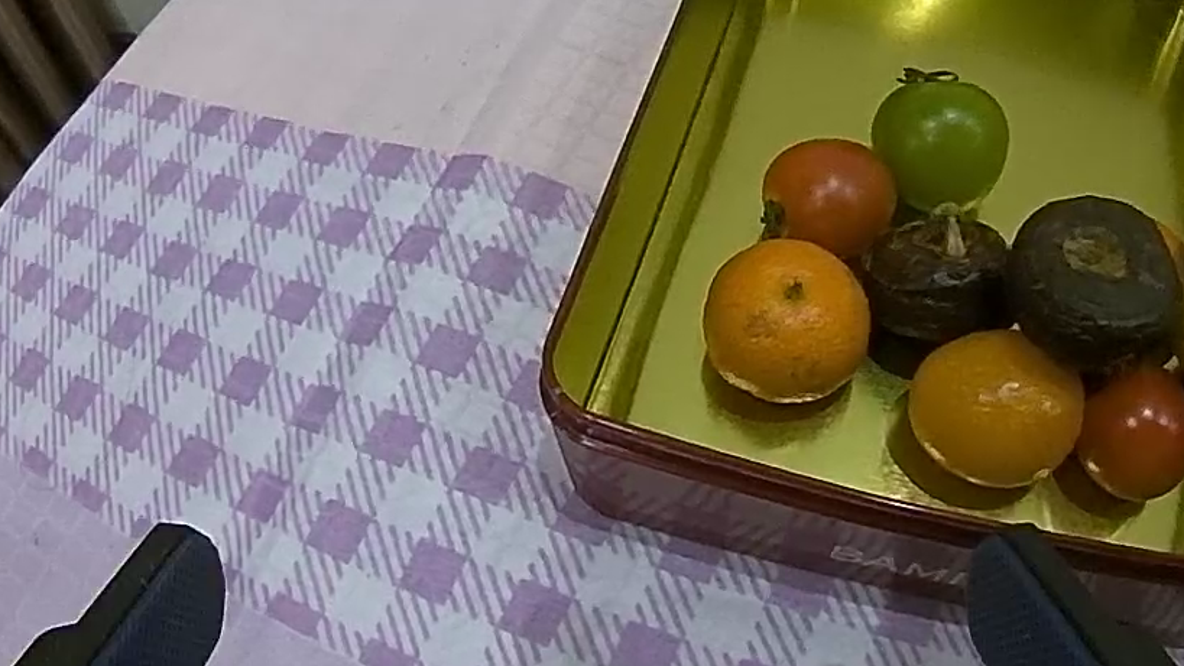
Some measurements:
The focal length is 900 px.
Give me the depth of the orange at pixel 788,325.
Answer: Looks like 0.190 m.
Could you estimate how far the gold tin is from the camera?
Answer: About 0.275 m.
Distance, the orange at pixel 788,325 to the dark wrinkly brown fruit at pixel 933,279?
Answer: Looks like 0.036 m.
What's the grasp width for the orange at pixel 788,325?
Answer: Maybe 0.037 m.
